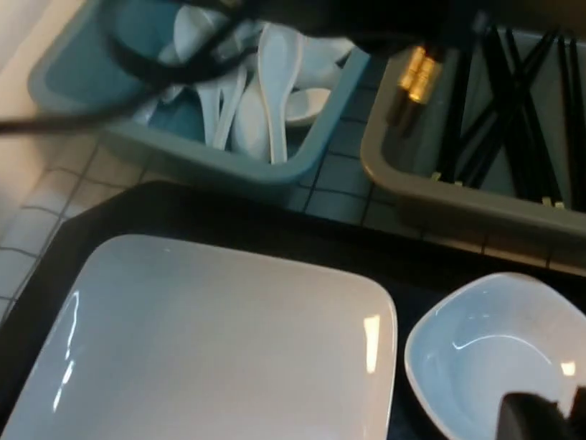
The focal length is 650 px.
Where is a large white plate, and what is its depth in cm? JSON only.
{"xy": [201, 406], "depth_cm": 44.2}
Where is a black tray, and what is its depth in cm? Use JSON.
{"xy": [422, 270], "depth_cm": 48.9}
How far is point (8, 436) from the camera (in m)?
0.426
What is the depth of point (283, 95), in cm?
54.9
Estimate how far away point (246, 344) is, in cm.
46.2
